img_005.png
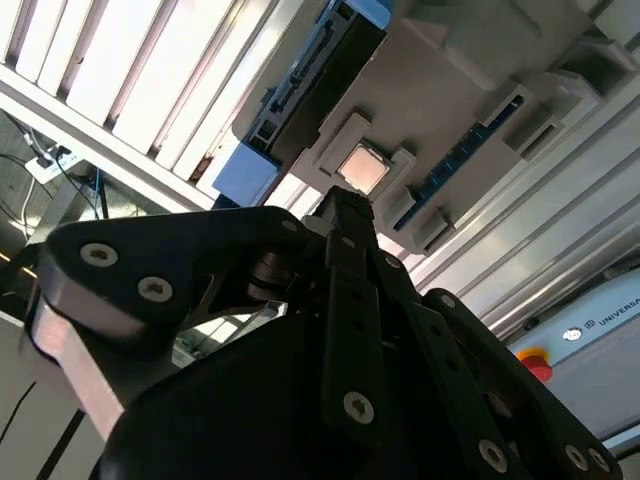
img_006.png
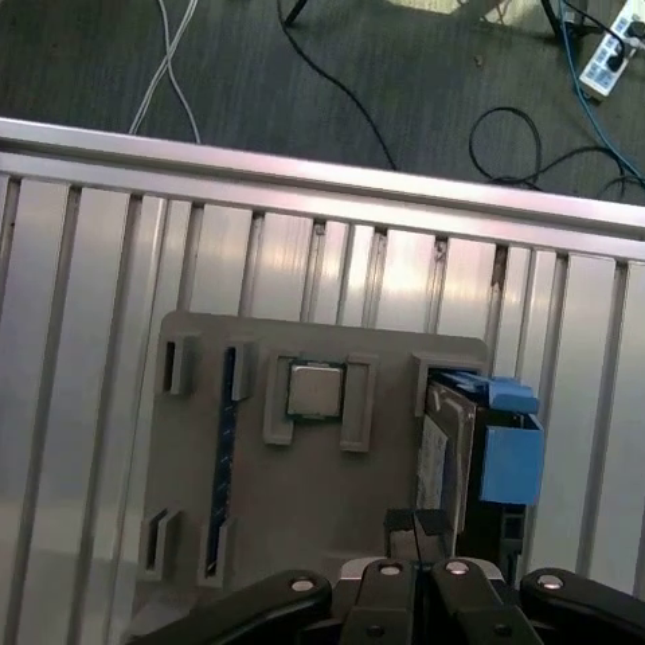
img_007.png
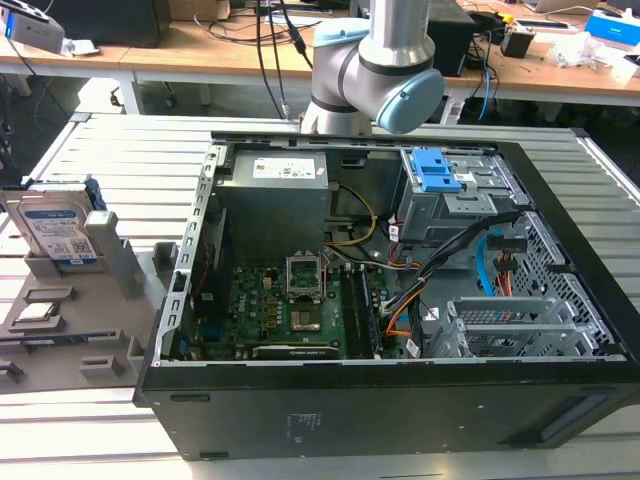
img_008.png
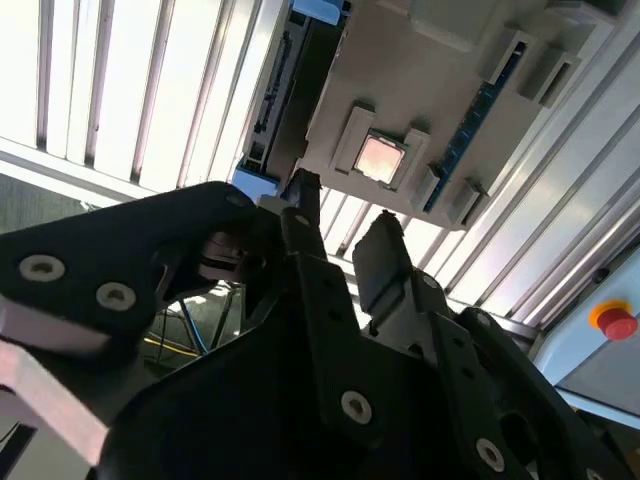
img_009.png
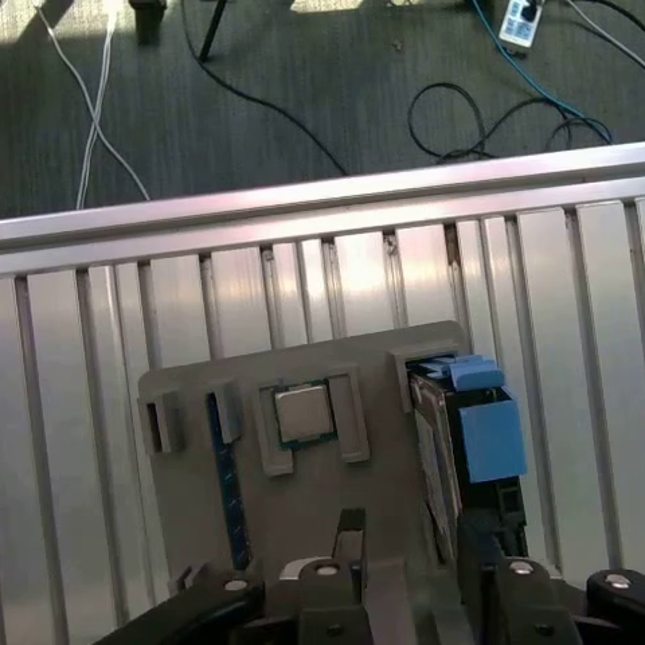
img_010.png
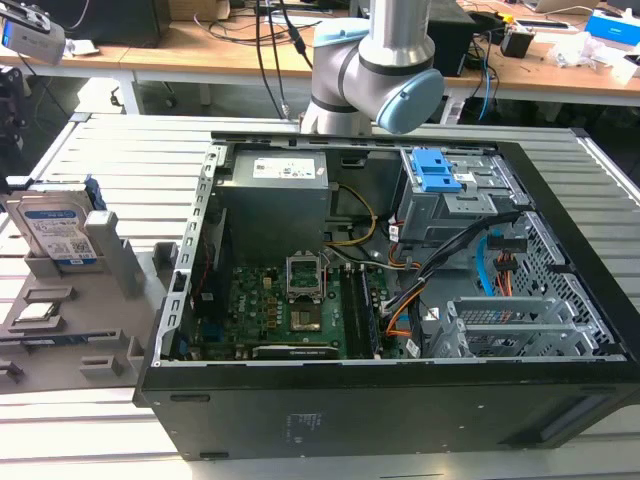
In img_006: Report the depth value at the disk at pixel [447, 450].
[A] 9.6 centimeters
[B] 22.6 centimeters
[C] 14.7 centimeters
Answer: [B]
